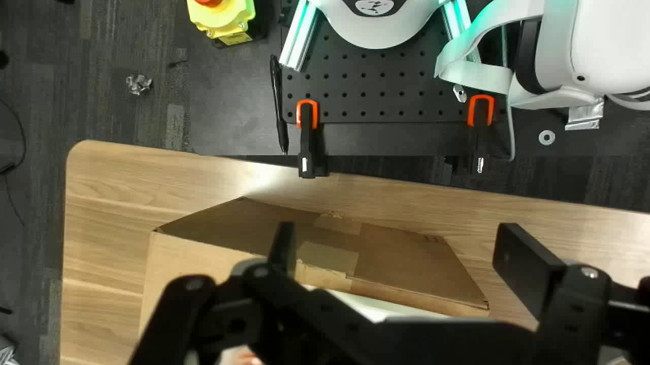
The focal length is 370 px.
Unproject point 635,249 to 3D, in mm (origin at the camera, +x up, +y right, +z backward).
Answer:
(-98, 464, -560)

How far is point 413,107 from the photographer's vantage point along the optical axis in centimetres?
50.5

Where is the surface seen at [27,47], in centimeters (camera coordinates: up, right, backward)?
(58.9, -128.5, -160.4)

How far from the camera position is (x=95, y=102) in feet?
5.179

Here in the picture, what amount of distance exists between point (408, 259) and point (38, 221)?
189.1 centimetres

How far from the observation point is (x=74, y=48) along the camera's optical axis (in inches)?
61.65

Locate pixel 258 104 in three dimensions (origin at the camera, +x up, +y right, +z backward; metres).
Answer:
(0.119, -0.102, -0.553)

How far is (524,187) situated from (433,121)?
0.993m

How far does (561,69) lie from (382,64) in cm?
24.0

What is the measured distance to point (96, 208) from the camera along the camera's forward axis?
2.390 ft

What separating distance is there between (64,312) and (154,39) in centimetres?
113.2

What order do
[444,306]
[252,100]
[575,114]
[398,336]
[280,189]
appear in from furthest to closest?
[280,189] → [252,100] → [575,114] → [444,306] → [398,336]

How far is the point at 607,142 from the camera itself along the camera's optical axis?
0.476 metres

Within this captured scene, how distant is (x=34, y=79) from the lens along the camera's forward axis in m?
1.617

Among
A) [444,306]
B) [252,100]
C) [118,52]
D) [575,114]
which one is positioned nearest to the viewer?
[444,306]

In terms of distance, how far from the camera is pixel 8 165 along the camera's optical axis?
5.548 feet

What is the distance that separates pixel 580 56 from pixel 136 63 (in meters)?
1.624

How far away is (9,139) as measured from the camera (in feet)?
5.494

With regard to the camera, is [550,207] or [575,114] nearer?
[575,114]

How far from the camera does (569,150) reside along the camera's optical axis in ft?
1.592

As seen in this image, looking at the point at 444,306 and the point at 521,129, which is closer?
the point at 444,306

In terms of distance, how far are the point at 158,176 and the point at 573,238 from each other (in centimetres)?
71.4

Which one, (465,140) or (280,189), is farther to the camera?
(280,189)
